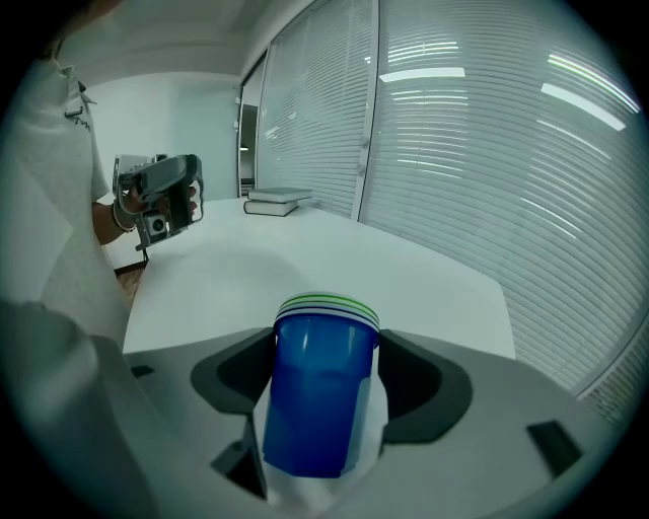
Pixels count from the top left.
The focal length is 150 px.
Quick sanity check: point x=210, y=343 more than 1 inch out from the camera? Reply YES or NO.
Answer:
YES.
Which is farther out, point x=286, y=375 or point x=353, y=158?
Answer:
Point x=353, y=158.
the depth at point x=340, y=299? A rough figure will do.
Answer:
3 inches.
Out of point x=221, y=297 and point x=462, y=252, which is closer in?
Answer:
Point x=221, y=297.
What's the range from the camera to point x=461, y=243? A rough figure will do.
Answer:
14 inches.
How far apart, point to point, are point x=462, y=252 and point x=286, y=375? A rough figure will do.
Answer:
20 inches.
Measure the straight-line distance from point x=221, y=297 to point x=210, y=343. A rough figure will do.
Answer:
6 inches.
What is the distance between point x=461, y=243 and point x=340, y=299, measured point to point? A rough figure will do.
Answer:
19 inches.
